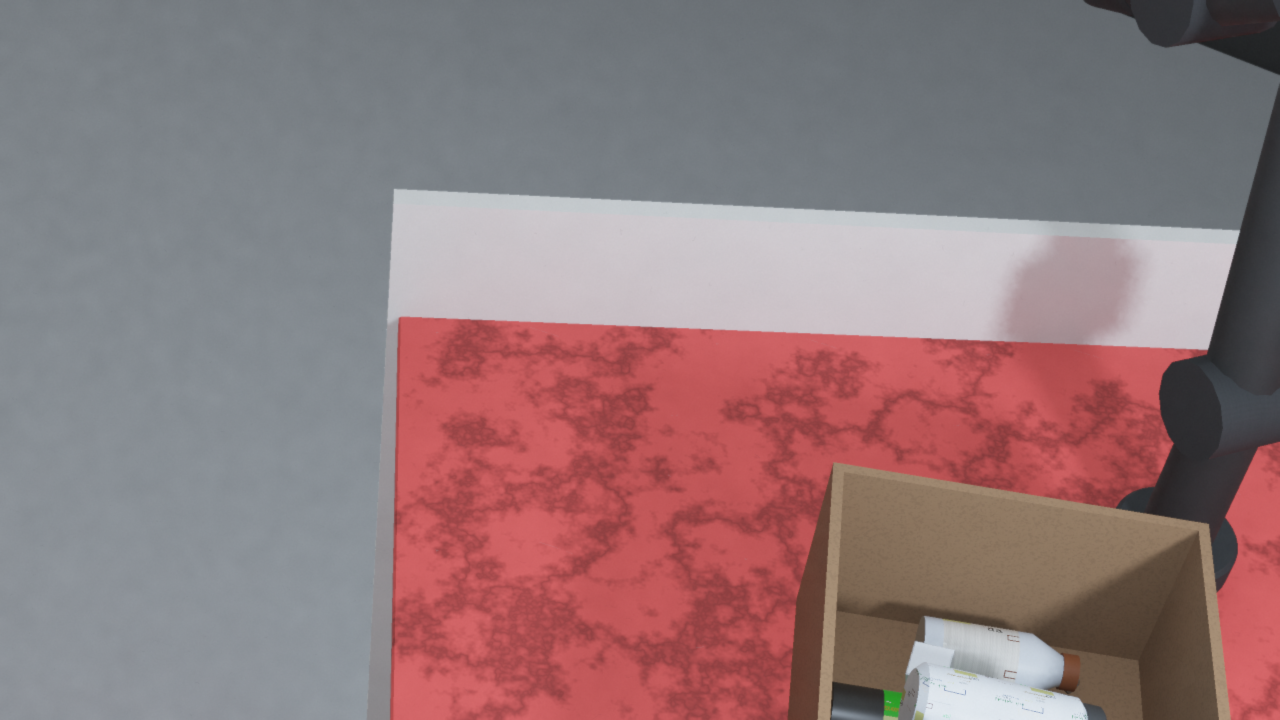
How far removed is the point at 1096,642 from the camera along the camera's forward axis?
177.1 cm

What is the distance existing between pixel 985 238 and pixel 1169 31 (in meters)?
0.330

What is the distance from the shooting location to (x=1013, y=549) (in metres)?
1.704

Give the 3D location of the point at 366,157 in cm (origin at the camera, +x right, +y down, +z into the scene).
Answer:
(-43.3, -32.1, 336.0)

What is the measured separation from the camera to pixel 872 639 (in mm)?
1763

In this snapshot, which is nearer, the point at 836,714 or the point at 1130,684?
the point at 836,714

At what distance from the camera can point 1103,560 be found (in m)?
1.701

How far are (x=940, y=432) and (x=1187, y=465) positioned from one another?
0.855ft

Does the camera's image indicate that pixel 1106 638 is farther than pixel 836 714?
Yes

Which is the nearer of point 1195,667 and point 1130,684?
point 1195,667

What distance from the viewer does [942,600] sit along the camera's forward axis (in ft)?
5.762

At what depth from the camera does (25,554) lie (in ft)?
8.908

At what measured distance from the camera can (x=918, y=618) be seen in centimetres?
177.5

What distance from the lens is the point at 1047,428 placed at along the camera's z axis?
1972mm

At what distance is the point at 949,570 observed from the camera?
173.0 cm

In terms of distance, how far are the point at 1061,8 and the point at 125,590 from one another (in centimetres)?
209.6

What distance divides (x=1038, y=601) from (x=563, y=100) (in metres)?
1.945

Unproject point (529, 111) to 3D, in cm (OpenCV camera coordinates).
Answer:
(-18.2, -41.0, 349.5)

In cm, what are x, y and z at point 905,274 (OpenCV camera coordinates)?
(24.8, -8.0, 198.0)

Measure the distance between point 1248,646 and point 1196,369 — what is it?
0.271m

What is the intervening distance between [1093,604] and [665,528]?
0.365 metres
